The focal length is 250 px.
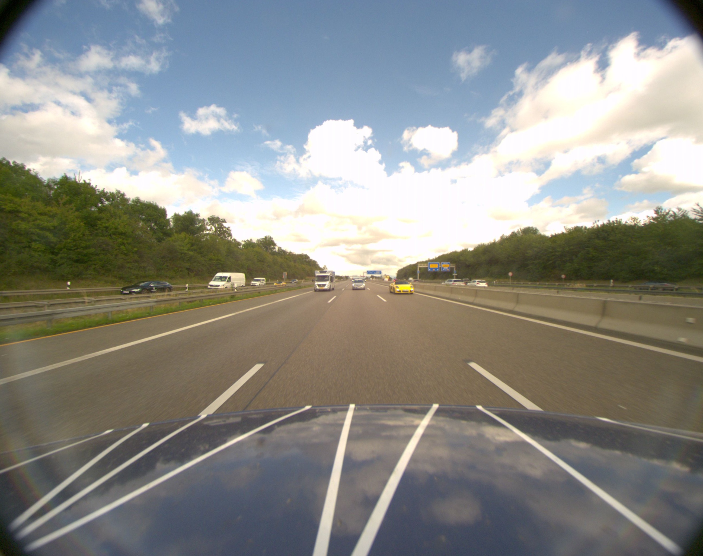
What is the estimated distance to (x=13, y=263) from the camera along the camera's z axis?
18751 mm

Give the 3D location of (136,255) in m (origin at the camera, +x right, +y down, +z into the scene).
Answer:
(-26.61, -3.10, 30.39)

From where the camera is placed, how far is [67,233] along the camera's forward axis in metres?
23.1

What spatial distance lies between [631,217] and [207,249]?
264ft

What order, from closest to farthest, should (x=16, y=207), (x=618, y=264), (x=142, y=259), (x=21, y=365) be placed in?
(x=21, y=365)
(x=16, y=207)
(x=142, y=259)
(x=618, y=264)

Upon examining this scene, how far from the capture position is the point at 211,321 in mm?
10335

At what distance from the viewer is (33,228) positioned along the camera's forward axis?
20.0 m

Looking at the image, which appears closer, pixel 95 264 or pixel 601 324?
pixel 601 324

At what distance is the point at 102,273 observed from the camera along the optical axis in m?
25.6

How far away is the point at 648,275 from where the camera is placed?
131ft

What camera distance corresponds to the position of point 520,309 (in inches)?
391

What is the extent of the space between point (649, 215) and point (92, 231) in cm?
8217

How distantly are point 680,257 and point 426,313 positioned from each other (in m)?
53.3

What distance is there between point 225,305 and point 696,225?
60.1 meters

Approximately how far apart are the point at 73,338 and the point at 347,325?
8.62 meters

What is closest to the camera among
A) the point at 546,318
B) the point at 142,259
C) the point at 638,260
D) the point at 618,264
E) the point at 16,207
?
the point at 546,318

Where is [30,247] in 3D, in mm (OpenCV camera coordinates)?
(-26810, -2733, 20541)

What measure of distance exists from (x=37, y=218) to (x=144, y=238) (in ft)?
37.8

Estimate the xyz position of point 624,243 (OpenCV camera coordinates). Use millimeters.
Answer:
(49859, -6793, 45282)

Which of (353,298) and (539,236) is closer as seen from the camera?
(353,298)

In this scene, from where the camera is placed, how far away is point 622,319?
6177mm

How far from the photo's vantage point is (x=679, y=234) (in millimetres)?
37665

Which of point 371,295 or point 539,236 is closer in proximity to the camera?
point 371,295
